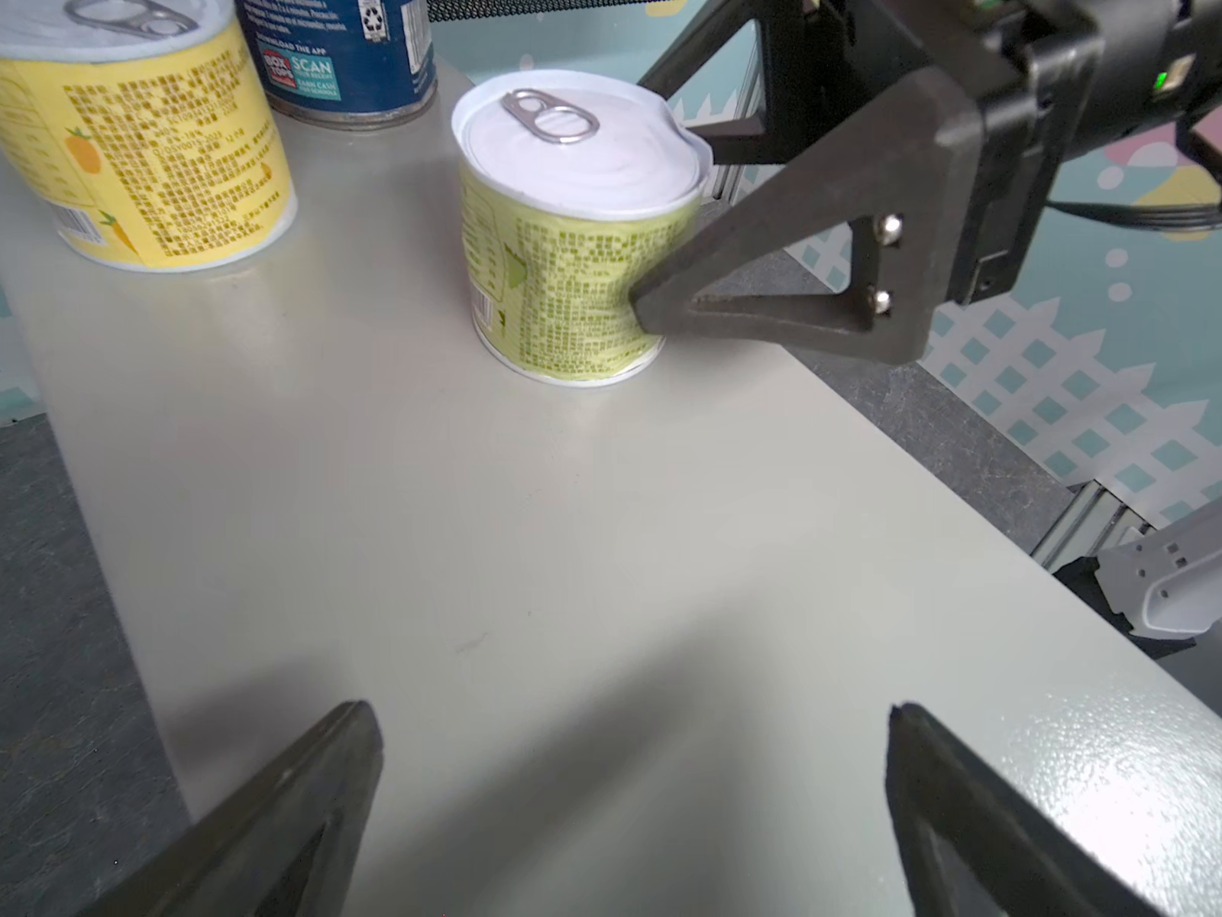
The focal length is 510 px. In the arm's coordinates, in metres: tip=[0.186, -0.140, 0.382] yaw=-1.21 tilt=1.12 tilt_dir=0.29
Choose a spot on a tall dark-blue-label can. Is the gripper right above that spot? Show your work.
Tall dark-blue-label can: at (344, 59)
Spot straight below the gripper: (604, 761)
Error right in the picture ≈ -0.122 m
Error up in the picture ≈ 0.238 m
Picture right, in the arm's axes = (cos(yaw), sin(yaw)) = (cos(-1.21), sin(-1.21)) = (0.353, -0.936)
Picture up, in the arm's axes = (-sin(yaw), cos(yaw)) = (0.936, 0.353)
Move = error right × picture right + error up × picture up = -0.122 × (0.353, -0.936) + 0.238 × (0.936, 0.353) = (0.180, 0.198) m
Goal = tip + move = (0.186, -0.140) + (0.180, 0.198) = (0.366, 0.058) m
Distance to move = √(0.180² + 0.198²) = 0.268 m
Lined up (within 0.02 m)? 0.268 ≥ 0.02, so no
